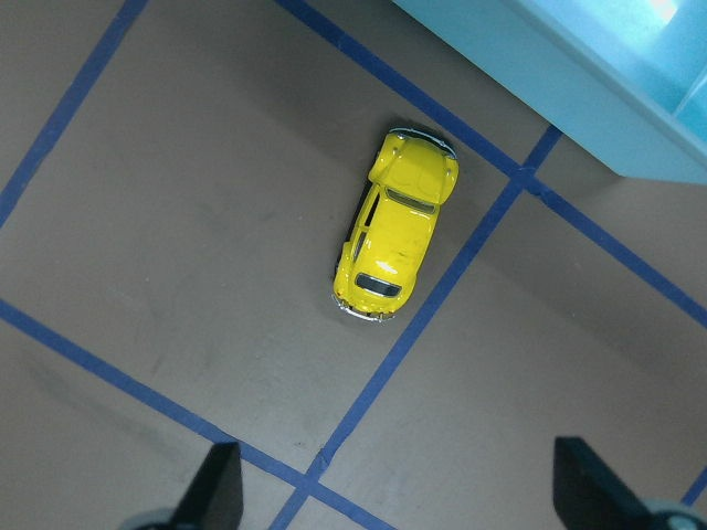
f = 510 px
(1) Estimate the straight-line distance from the gripper tips to the yellow beetle car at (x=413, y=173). Use millimeters. Roughly is fine. Return JSON.
Solution: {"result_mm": 167}
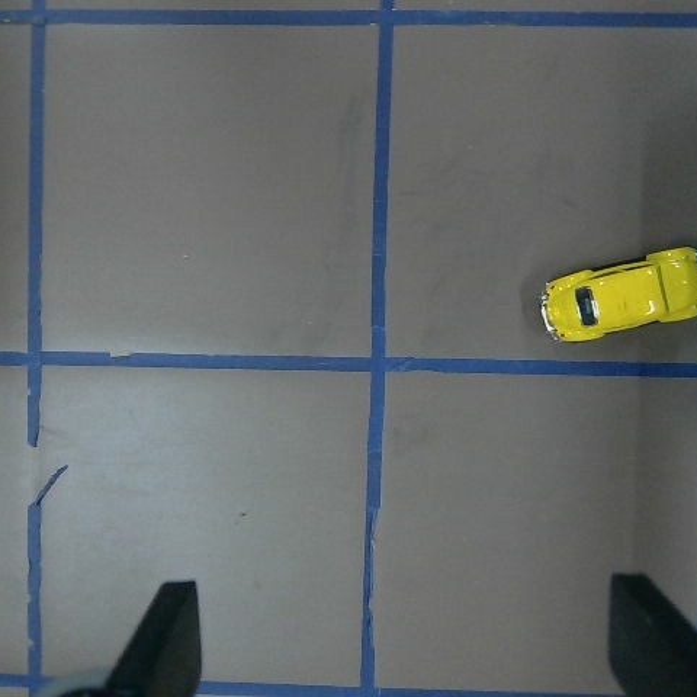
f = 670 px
(2) Estimate the straight-line distance from the gripper tips to the yellow beetle car. Use millimeters. Roughly is fine. Return JSON.
Solution: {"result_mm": 348}
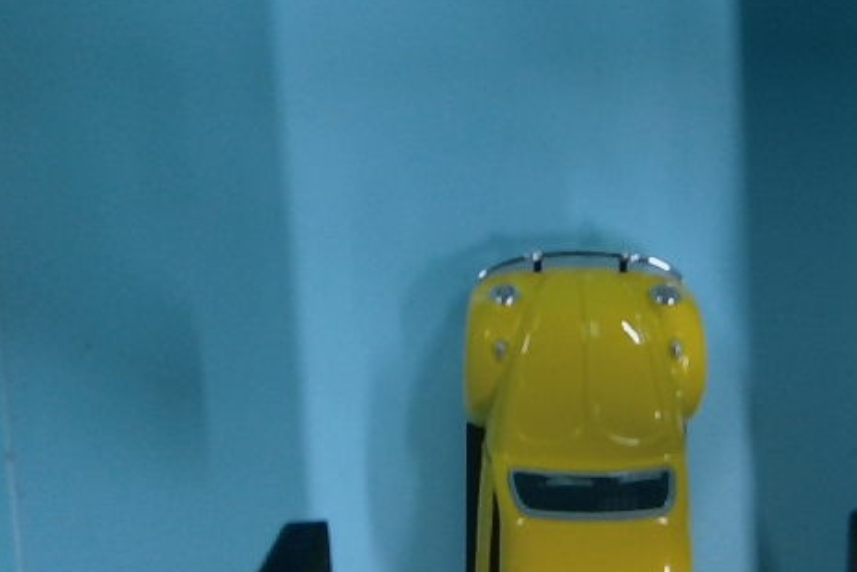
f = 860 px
(3) Estimate the straight-line distance from the gripper tips to the yellow beetle car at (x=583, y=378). Use millimeters. Roughly is fine. Return JSON.
Solution: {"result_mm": 34}
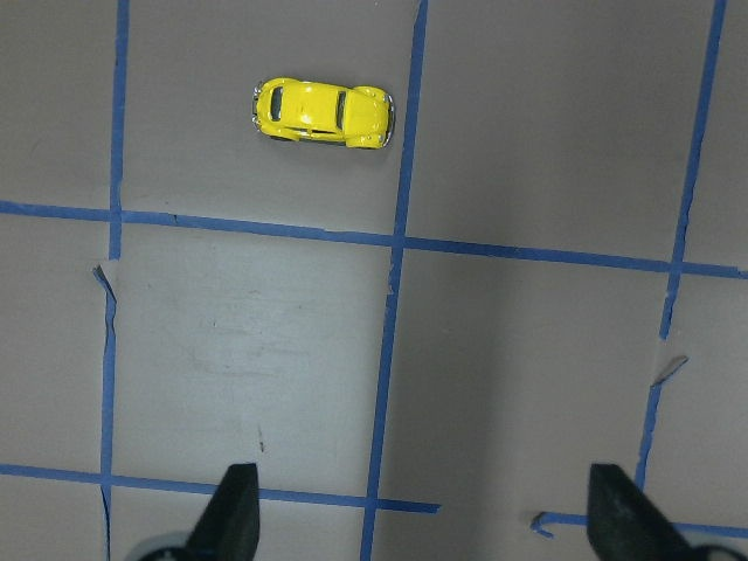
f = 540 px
(4) Estimate the straight-line distance from the gripper tips to the yellow beetle car. Use millimeters. Roughly is fine. Return JSON.
Solution: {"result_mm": 333}
